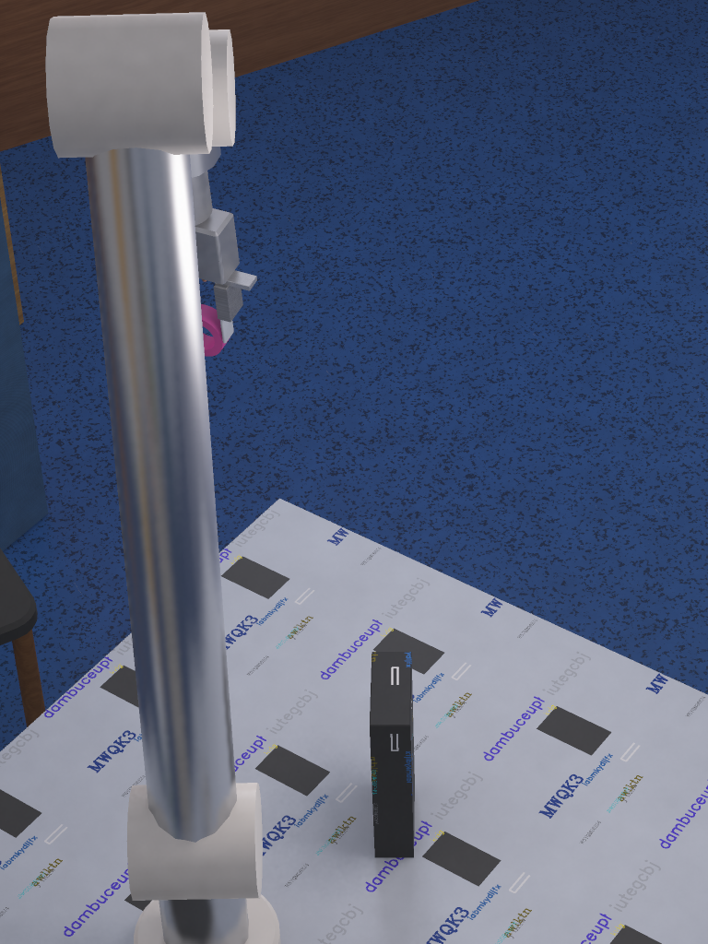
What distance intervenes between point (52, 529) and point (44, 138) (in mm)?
1162

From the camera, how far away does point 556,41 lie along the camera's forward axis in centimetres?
503.8

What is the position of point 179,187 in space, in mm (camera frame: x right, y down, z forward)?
(-126, -205, 1762)

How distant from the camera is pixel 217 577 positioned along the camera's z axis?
195.4cm

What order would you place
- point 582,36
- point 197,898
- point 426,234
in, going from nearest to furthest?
point 197,898 → point 426,234 → point 582,36

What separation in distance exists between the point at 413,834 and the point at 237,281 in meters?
0.538

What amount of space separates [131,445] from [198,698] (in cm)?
24.2

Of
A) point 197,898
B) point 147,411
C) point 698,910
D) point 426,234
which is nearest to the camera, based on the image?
point 147,411

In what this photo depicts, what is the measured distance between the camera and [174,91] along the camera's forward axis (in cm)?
169.6

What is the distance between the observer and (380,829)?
89.29 inches

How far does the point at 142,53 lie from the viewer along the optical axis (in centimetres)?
169.8

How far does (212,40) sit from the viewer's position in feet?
6.831

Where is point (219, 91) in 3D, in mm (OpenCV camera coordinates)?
(-113, -321, 2067)

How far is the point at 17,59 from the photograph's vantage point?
4689 mm

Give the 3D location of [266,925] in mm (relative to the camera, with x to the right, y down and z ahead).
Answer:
(-78, 406, 2194)

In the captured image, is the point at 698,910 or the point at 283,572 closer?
the point at 698,910

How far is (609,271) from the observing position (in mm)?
4423

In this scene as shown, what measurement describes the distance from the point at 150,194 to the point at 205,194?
438 millimetres

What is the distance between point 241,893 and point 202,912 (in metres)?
0.051

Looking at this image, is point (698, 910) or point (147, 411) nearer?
point (147, 411)

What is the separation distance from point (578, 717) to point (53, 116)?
0.970 meters

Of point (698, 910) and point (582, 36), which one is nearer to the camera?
point (698, 910)

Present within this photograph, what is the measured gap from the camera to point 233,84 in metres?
2.146
